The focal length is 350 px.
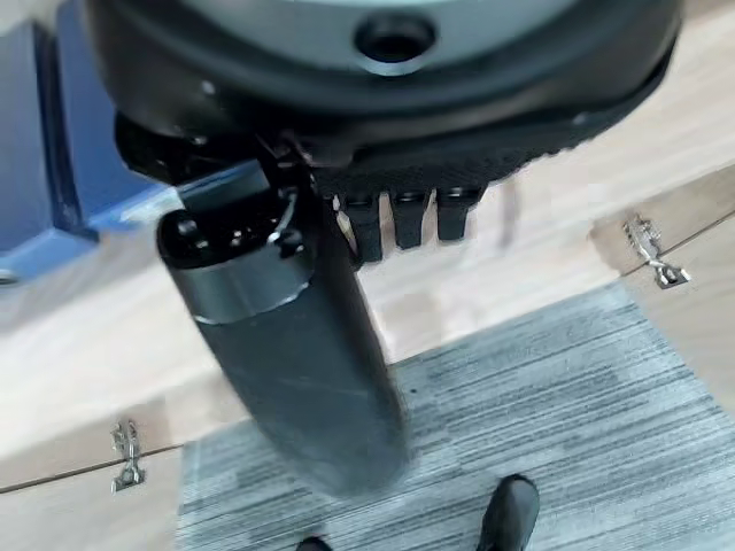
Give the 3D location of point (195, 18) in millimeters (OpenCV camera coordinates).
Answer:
(-20, -31, 40)

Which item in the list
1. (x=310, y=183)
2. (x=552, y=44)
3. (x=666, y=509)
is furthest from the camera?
(x=666, y=509)

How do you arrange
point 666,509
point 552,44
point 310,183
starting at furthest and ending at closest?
point 666,509 → point 310,183 → point 552,44

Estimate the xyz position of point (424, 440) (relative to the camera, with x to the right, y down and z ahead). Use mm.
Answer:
(112, 302, 680)

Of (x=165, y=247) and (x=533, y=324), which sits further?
(x=533, y=324)

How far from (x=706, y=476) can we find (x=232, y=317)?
0.826m

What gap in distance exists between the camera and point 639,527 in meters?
0.569

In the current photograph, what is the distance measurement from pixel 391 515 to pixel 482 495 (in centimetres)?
17.6

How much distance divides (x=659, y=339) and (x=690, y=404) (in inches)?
4.57

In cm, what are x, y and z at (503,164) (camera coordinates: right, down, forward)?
(2.6, -2.3, 6.6)

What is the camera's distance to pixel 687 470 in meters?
0.572

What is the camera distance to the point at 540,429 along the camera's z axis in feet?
2.089

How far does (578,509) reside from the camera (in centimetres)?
59.3

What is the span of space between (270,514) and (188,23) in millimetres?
861

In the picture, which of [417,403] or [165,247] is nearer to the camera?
[165,247]

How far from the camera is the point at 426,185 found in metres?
0.075

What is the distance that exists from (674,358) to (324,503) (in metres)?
0.703

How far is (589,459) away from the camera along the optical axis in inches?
23.92

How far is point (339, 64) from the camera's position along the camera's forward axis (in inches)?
1.75

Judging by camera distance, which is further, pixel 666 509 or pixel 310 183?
pixel 666 509

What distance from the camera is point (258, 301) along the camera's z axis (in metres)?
0.061

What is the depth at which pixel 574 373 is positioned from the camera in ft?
2.124

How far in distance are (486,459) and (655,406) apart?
0.304 metres
